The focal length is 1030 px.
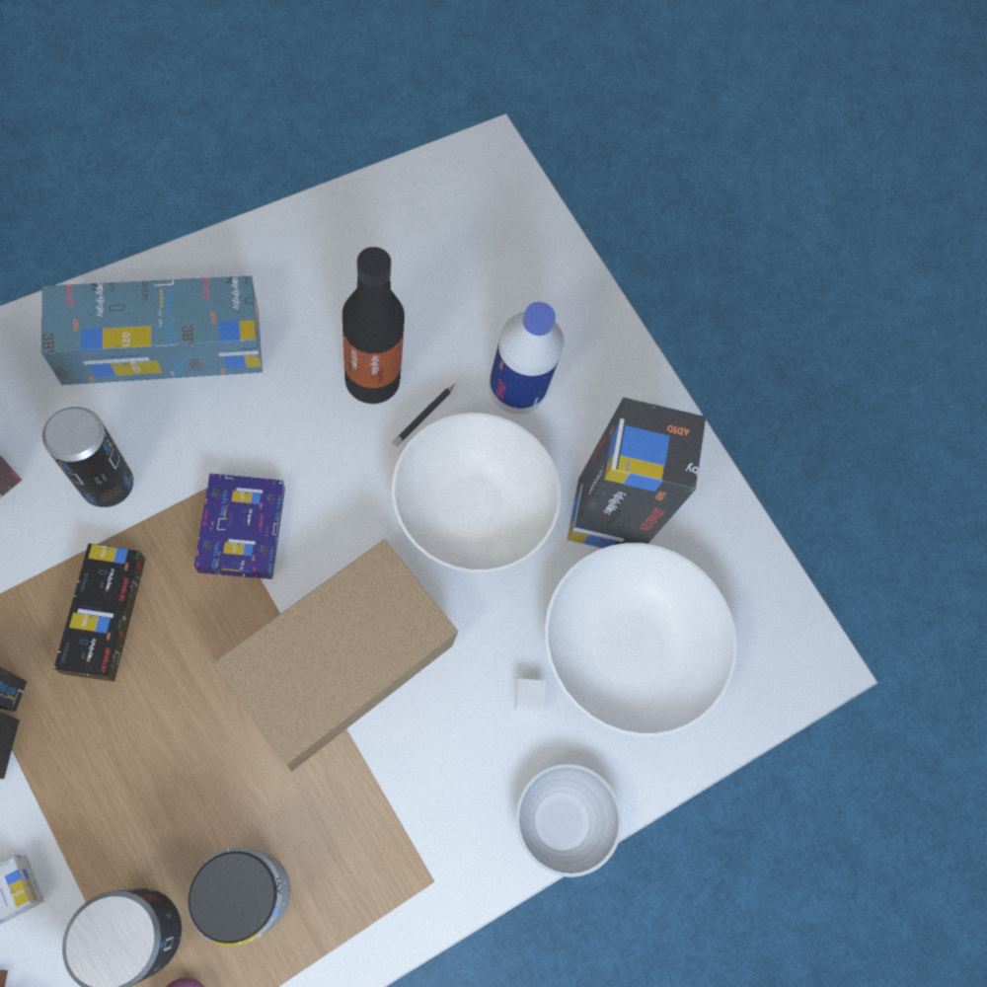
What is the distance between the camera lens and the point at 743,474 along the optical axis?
6.916 ft

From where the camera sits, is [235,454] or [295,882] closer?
[295,882]

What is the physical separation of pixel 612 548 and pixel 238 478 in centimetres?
37.9

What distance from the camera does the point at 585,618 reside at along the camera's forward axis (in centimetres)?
104.1

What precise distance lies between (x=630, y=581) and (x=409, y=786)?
0.981ft

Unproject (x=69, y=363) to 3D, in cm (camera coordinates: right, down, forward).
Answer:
(-42.4, -13.0, 102.5)

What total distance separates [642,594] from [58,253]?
62.60 inches

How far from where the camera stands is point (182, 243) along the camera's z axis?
1139 mm

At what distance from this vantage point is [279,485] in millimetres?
1028

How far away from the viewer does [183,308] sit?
40.58 inches

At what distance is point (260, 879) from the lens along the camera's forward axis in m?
0.81

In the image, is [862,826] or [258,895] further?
[862,826]

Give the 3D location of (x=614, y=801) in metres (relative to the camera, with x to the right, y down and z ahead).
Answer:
(0.112, 0.286, 0.950)

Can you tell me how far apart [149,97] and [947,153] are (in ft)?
6.09

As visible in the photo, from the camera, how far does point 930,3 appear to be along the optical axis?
2625mm

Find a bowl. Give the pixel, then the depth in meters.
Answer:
[476,493], 1.075 meters

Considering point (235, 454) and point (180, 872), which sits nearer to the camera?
point (180, 872)

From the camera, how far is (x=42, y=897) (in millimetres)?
901
